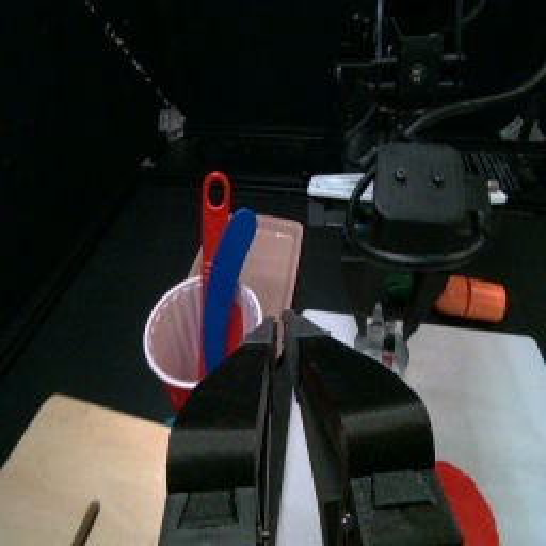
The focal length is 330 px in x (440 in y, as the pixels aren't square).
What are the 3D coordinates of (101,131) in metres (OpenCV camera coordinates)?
(-0.283, -0.178, 0.536)

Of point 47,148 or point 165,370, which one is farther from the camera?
point 47,148

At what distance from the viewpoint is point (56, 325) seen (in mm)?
430

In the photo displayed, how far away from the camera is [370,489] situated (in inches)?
2.74

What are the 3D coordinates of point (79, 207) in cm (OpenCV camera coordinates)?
(-30.2, -8.1, 51.0)

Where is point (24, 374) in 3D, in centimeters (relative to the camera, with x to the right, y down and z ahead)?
(-29.6, 8.6, 38.8)

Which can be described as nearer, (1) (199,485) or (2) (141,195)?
(1) (199,485)

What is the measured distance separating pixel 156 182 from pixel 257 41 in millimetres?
274

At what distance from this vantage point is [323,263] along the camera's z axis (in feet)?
1.54

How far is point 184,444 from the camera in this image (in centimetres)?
7.0

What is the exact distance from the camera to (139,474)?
0.20 m

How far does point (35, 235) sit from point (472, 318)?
56.2cm

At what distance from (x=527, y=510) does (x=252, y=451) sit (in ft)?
1.05

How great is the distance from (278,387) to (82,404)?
0.19m

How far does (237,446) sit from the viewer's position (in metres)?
0.07

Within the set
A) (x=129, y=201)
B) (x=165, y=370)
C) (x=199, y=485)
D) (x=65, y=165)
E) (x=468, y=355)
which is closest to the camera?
(x=199, y=485)

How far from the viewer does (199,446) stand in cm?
7.0

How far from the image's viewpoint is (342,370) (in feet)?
0.30

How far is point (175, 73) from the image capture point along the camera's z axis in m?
0.67

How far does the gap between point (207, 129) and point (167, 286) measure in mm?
349

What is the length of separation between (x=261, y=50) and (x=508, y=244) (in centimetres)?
48.9

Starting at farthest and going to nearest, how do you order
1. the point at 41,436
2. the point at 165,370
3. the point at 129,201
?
the point at 129,201, the point at 165,370, the point at 41,436

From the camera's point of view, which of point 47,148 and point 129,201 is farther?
point 129,201
